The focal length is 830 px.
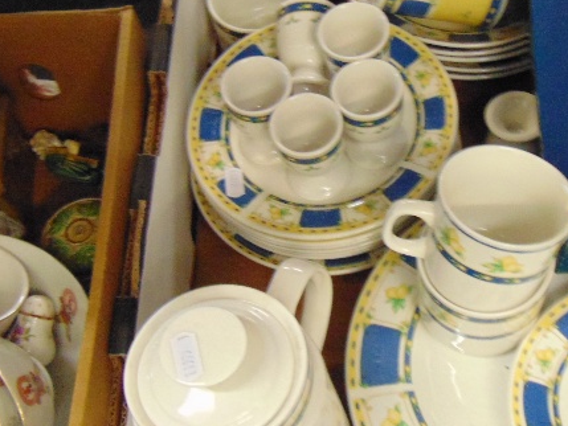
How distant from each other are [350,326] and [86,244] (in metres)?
0.31

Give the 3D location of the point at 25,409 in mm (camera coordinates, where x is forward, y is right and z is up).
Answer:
(738, -215, -167)

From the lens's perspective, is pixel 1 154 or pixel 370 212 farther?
pixel 1 154

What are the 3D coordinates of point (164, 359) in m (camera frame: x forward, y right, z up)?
(0.54, -0.07, -0.09)

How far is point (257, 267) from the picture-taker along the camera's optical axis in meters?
0.90

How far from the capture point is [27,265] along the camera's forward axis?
0.87 m

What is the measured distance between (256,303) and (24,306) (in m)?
0.33

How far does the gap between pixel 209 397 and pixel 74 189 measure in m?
0.51

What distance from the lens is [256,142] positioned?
32.6 inches

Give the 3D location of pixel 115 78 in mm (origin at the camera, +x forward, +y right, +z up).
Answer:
(843, -161, 131)

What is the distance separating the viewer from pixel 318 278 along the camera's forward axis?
0.64 m

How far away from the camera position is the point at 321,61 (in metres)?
0.84

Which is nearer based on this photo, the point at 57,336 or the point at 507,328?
the point at 507,328

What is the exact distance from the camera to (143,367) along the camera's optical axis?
57 cm

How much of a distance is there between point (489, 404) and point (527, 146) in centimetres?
26

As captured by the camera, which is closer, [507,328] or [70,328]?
[507,328]

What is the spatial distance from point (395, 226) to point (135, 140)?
10.8 inches

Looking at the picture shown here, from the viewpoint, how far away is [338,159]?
0.80m

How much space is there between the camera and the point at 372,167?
2.64 feet

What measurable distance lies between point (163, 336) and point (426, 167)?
1.16 feet

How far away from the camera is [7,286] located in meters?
0.85
